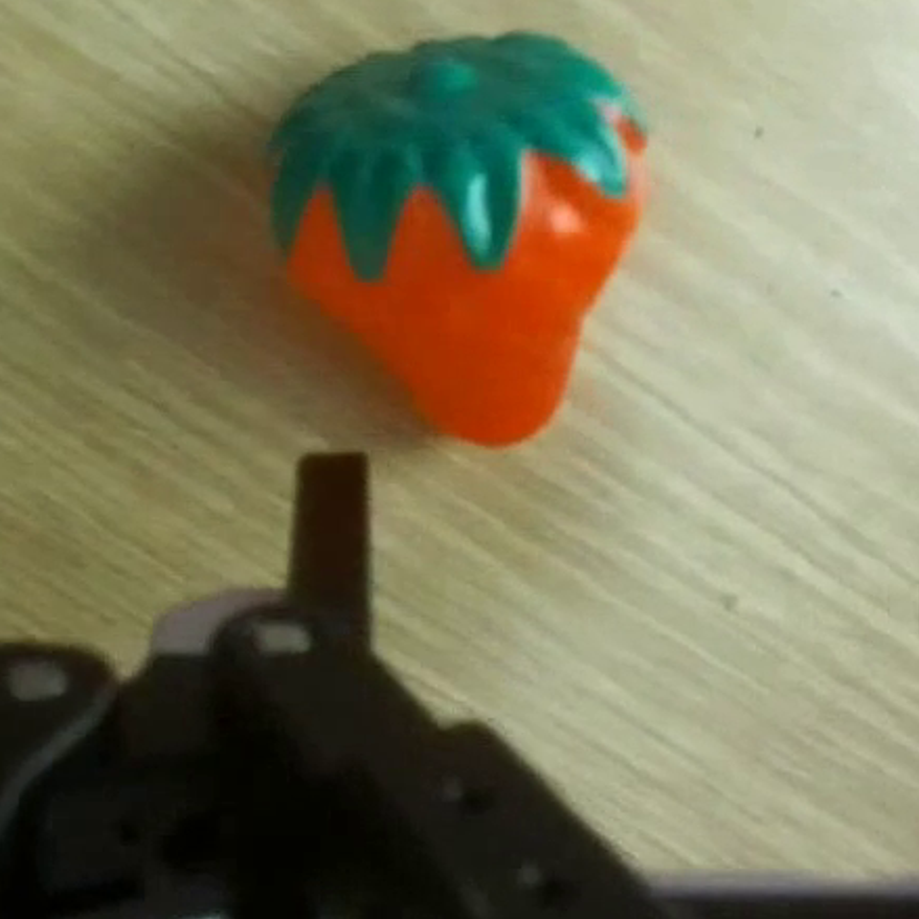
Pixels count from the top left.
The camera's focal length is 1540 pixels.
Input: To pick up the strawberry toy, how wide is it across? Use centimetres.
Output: 4.2
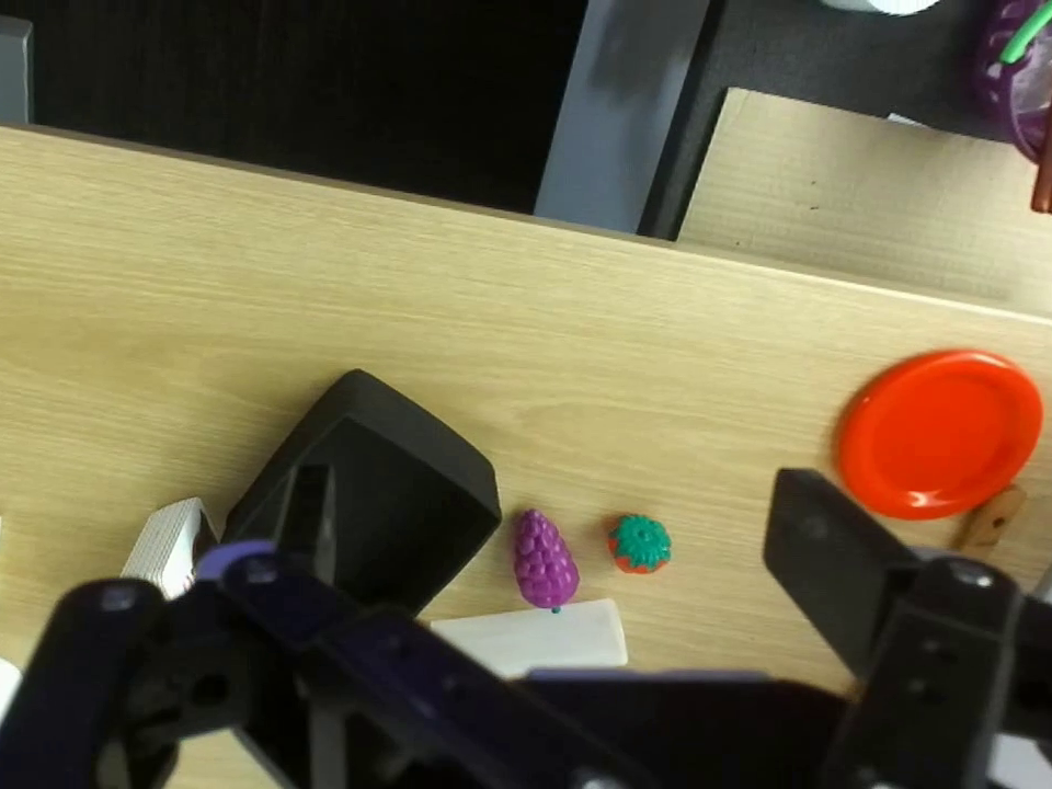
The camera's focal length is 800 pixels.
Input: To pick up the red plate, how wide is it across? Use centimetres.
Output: 14.5
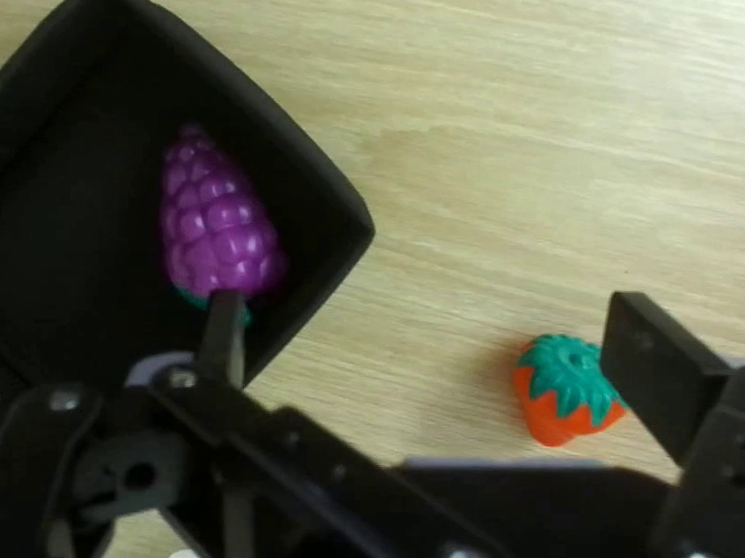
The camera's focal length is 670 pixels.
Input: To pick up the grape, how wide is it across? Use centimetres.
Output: 4.3
